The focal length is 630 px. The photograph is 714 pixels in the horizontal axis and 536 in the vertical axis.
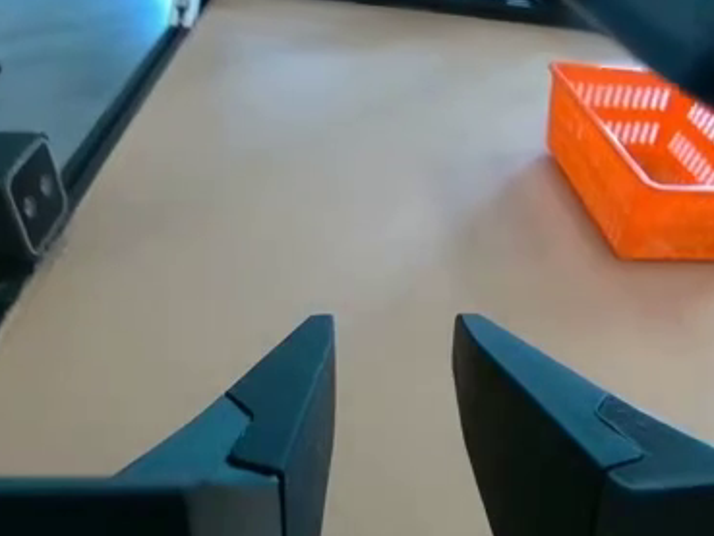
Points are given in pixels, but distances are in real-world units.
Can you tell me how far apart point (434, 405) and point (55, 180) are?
205 mm

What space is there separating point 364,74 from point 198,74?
0.128 m

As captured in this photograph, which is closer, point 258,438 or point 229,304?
point 258,438

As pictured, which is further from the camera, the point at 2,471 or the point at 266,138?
the point at 266,138

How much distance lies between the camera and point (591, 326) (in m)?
0.304

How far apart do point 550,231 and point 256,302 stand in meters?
0.172

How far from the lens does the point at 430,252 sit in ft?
1.092

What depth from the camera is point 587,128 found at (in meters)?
0.370

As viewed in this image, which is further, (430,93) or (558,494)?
(430,93)

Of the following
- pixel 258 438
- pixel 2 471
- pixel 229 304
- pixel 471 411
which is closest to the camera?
pixel 258 438

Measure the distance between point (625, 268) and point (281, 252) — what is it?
0.602 feet

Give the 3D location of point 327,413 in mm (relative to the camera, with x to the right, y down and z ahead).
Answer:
(-4, 19, 85)

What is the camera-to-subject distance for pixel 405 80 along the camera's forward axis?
0.494 meters

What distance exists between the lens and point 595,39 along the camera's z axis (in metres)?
0.615

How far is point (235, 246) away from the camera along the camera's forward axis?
0.322 meters

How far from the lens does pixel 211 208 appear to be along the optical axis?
1.132ft

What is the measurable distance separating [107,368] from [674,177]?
0.372 meters

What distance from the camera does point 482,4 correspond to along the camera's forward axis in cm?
62.4

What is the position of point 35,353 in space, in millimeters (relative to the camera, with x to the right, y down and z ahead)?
(-131, 35, 260)

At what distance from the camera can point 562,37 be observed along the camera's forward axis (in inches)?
24.03

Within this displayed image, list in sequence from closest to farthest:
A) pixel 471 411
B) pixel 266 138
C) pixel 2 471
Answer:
pixel 471 411, pixel 2 471, pixel 266 138

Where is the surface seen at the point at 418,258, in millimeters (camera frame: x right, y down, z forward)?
(32, -5, 329)

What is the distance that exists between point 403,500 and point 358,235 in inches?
5.88
